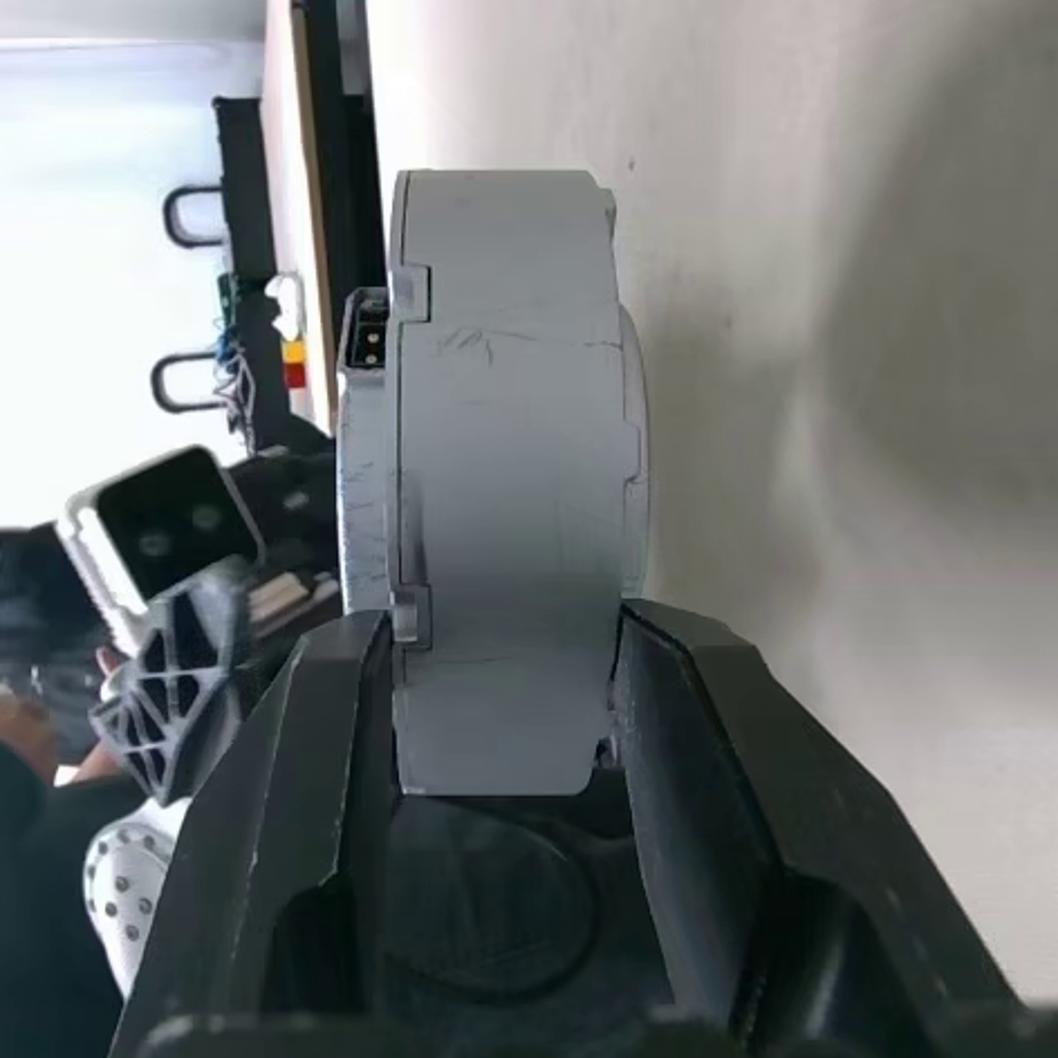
Edge to edge, how wide is the housing (metres)?
0.034 m.
I'd like the real length of the housing, please. Give it in metres.
0.080 m.
Could you estimate how far the housing is from the camera (metres)?
0.094 m.
